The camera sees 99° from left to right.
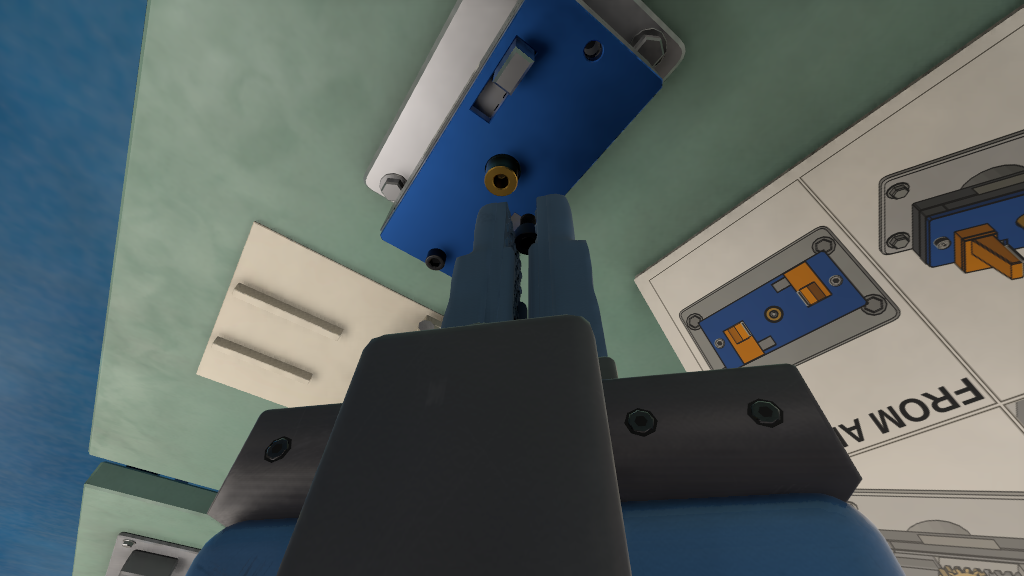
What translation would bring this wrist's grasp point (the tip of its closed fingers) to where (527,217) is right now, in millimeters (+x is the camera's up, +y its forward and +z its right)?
(6, 3, 0)

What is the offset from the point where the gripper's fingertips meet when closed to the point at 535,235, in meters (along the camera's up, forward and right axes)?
(-0.002, -0.007, 0.002)

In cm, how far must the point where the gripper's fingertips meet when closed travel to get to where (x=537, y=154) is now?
4.6

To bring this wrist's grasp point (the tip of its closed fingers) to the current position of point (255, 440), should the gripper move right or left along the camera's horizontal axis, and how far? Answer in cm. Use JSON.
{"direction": "left", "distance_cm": 5.1}

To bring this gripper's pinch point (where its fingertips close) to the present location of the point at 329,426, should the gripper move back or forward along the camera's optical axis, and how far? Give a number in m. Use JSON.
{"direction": "back", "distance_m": 0.080}

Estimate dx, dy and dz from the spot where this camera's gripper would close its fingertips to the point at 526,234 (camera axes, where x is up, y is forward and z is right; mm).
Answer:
(-2, -8, -1)

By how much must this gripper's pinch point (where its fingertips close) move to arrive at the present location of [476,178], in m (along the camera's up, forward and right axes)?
(0.028, 0.036, -0.022)

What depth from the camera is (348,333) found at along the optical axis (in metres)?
0.349

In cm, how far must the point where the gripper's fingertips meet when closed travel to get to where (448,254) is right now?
7.5

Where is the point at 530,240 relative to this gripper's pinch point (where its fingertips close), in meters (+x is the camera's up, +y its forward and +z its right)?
(-0.003, -0.002, 0.001)

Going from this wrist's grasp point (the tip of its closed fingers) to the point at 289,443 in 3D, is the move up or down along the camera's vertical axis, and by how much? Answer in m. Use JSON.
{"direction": "down", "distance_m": 0.047}

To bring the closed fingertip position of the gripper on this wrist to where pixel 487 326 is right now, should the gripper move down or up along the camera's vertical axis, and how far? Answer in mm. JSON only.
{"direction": "down", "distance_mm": 25}

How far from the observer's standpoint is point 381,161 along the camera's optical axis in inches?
9.67

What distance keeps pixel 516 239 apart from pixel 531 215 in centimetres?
1.5

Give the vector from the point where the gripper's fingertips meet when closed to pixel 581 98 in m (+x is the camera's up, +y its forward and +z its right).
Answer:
(0.054, 0.013, 0.021)

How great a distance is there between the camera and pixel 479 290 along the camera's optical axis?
0.371ft

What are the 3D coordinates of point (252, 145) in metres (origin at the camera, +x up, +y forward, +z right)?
(0.082, 0.250, -0.149)

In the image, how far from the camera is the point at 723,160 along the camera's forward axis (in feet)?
0.809
